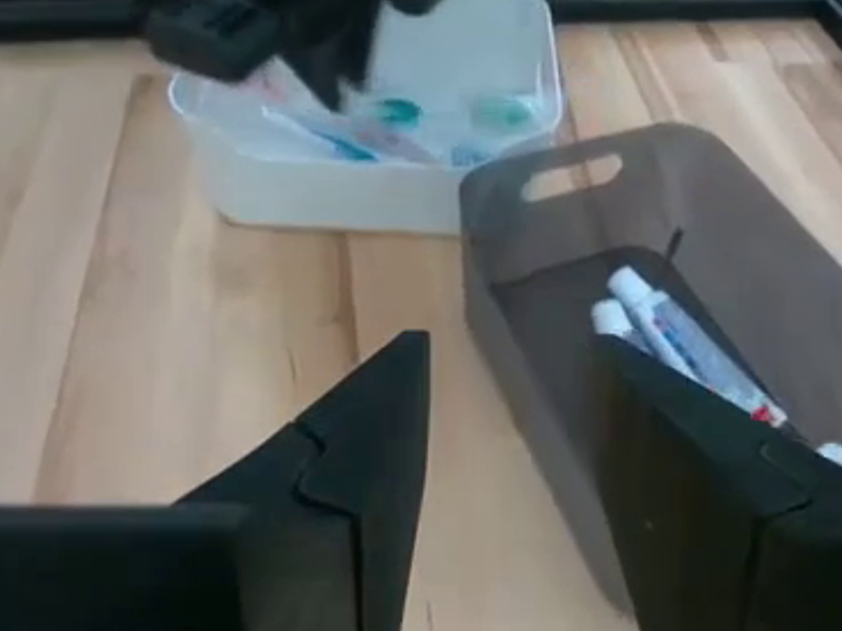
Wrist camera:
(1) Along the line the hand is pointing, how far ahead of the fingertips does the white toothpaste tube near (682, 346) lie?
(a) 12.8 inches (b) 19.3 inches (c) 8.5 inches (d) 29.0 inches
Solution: (c)
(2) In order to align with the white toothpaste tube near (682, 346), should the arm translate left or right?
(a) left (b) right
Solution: (b)
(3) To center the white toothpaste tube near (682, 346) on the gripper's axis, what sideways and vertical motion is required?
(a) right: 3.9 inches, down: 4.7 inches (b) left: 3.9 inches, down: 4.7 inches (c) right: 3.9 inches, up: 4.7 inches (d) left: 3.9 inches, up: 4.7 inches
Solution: (a)
